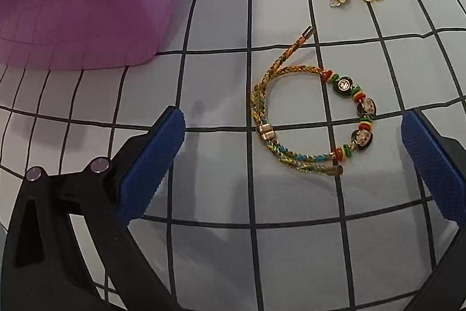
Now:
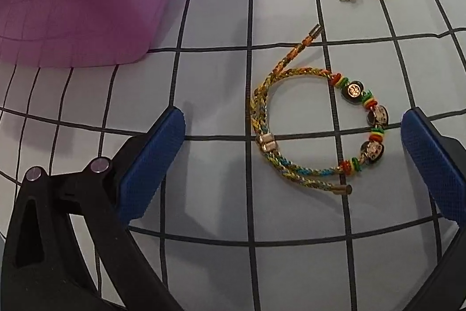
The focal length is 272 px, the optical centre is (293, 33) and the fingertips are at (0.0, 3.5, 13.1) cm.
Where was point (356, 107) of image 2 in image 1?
[346, 100]
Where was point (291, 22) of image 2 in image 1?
[286, 26]
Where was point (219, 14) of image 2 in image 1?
[221, 20]
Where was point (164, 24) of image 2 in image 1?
[170, 30]
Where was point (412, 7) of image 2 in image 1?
[398, 11]
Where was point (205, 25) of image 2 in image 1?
[208, 30]
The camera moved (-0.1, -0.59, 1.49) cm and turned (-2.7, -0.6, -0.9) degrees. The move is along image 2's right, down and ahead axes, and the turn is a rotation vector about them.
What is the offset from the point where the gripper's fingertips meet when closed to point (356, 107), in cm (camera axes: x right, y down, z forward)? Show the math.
Same point in image 1: (346, 100)
Lens distortion: too large to triangulate
Depth ~ 11.7 cm
Right of the camera = (x - centre x) * depth / focal length = (356 - 293) * 11.7 / 272 = 2.7 cm
Down from the camera = (y - centre y) * depth / focal length = (107 - 33) * 11.7 / 272 = 3.2 cm
Offset = (right, down, depth) - fingertips = (2.7, 3.2, 11.7) - (0.0, 3.5, 13.1) = (2.7, -0.3, -1.4) cm
Between the fingers? maybe
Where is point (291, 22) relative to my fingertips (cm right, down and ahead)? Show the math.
Same point in image 1: (286, 26)
Lens distortion: small
With the camera's turn undone = (286, 26) rotated by (2.7, 0.6, 0.9) degrees = (289, 13)
Shift in y = 13 - 22 = -9 px, too small to triangulate
Depth ~ 14.4 cm
Right of the camera = (x - centre x) * depth / focal length = (291 - 293) * 14.4 / 272 = -0.1 cm
Down from the camera = (y - centre y) * depth / focal length = (22 - 33) * 14.4 / 272 = -0.6 cm
Offset = (right, down, depth) - fingertips = (-0.1, -0.6, 14.4) - (0.0, 3.5, 13.1) = (-0.1, -4.1, 1.3) cm
Between the fingers? no
